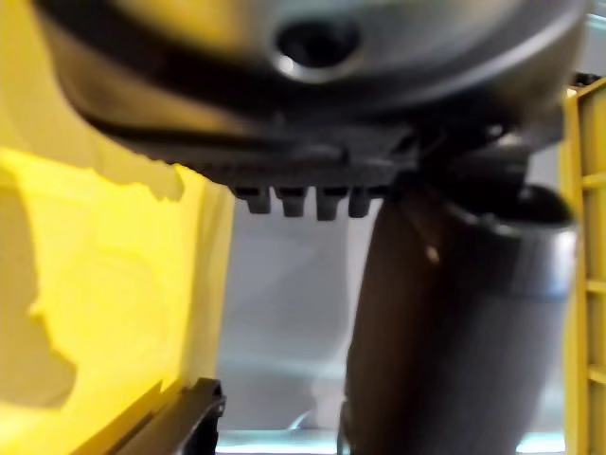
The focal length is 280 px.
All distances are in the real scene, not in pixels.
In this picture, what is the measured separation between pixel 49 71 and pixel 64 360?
7.4 centimetres

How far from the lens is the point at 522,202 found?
51 mm

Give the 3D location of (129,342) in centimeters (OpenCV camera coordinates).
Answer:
(-6.2, 3.3, 9.4)

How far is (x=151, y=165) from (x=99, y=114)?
1.78 inches

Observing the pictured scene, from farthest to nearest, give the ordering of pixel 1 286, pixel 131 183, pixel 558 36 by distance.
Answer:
pixel 131 183, pixel 1 286, pixel 558 36

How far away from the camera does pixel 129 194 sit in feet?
0.270

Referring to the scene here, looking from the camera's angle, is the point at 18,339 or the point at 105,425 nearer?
the point at 18,339

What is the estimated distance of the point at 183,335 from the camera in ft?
0.366

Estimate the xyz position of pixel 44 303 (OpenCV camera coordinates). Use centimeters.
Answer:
(-6.8, 1.5, 7.0)

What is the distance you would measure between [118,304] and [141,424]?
0.151ft

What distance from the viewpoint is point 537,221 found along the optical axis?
4.6 centimetres

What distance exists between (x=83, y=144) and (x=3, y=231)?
26 mm

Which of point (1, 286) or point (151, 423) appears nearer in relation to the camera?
point (1, 286)

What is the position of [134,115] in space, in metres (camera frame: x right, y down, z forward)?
(-0.031, -0.022, 0.049)

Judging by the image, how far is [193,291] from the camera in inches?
4.50

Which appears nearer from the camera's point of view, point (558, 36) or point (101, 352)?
point (558, 36)

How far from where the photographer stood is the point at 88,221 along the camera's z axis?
0.246 feet

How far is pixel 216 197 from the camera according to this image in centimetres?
12.7

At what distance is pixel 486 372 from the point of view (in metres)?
0.051

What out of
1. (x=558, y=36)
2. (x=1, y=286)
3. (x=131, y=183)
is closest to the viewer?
(x=558, y=36)

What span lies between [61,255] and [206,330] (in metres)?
0.063

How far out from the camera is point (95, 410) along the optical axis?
0.088 m

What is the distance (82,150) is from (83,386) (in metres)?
0.070
